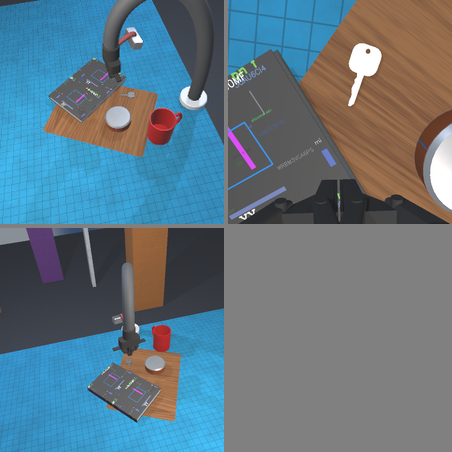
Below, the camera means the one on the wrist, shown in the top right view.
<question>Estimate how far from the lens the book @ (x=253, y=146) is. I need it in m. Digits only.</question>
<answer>0.216</answer>
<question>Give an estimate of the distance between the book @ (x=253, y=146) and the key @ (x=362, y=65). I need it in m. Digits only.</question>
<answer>0.109</answer>
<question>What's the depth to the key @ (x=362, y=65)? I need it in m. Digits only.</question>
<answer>0.218</answer>
